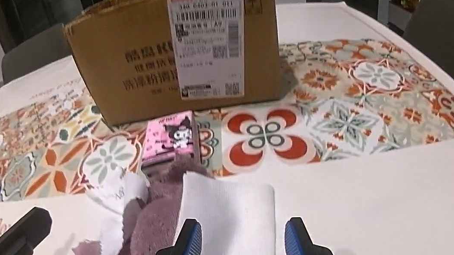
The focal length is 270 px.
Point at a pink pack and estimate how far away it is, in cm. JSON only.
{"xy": [172, 134], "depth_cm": 24.6}
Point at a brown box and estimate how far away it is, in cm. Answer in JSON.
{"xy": [120, 41], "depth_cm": 23.7}
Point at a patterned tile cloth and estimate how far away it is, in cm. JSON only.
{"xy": [358, 97], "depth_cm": 29.9}
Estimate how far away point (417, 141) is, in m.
0.236
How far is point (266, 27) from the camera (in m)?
0.242
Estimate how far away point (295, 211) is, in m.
0.204
